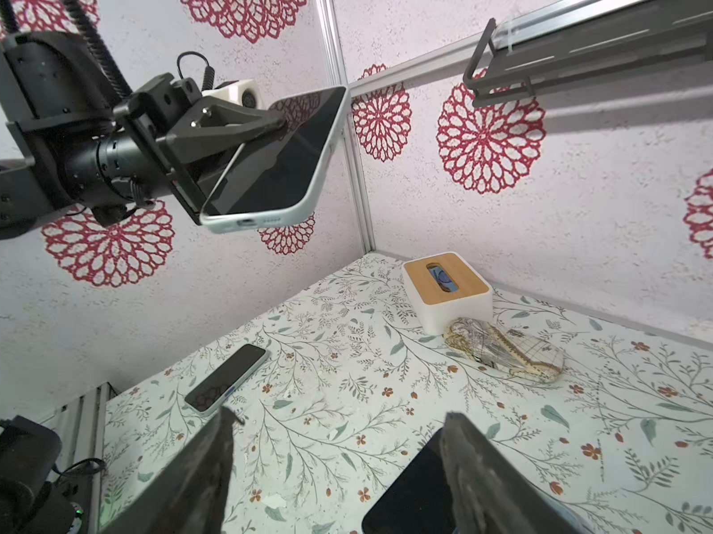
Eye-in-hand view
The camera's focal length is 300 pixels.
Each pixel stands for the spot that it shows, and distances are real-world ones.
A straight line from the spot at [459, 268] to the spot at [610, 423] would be 30.9 cm long.
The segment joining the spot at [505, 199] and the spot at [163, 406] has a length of 73.3 cm.
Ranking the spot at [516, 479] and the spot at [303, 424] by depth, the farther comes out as the spot at [303, 424].
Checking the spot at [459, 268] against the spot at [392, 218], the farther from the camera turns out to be the spot at [392, 218].
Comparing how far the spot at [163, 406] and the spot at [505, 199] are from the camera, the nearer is the spot at [163, 406].
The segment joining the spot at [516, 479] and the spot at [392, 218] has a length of 81.7 cm.
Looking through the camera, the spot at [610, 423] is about 36.2 cm away.
